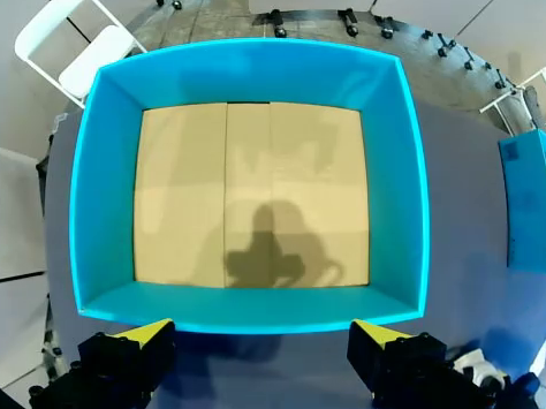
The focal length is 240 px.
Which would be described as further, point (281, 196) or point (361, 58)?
point (281, 196)

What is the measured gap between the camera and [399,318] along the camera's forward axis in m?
0.199

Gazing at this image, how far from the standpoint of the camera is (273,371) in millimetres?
318

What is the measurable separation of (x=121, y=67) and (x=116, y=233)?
0.222 m

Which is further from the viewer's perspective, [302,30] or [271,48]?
[302,30]

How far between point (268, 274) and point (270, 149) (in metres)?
0.180

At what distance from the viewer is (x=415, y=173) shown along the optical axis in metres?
0.225

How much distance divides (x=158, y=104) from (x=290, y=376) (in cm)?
48.6

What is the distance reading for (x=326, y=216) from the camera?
1.131 feet

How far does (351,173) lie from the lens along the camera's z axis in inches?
13.90

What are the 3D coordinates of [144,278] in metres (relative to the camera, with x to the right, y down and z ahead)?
(-0.195, 0.108, 0.321)

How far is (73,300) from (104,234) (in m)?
0.214

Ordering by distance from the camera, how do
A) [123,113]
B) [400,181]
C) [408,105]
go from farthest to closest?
[123,113] → [400,181] → [408,105]

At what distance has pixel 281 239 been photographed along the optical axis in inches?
13.33

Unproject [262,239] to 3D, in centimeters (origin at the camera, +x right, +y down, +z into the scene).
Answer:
(-1.5, 4.8, 33.8)

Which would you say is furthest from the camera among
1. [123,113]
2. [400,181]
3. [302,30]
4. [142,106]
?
[302,30]

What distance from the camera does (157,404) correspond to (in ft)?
0.971

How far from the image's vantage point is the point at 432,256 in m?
0.351

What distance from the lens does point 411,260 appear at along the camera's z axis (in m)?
0.228

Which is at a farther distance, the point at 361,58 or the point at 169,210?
the point at 169,210

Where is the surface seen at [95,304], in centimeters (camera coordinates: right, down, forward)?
(-19.6, 10.5, 19.9)

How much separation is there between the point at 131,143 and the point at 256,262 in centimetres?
26.3

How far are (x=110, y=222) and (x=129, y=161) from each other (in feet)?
0.339
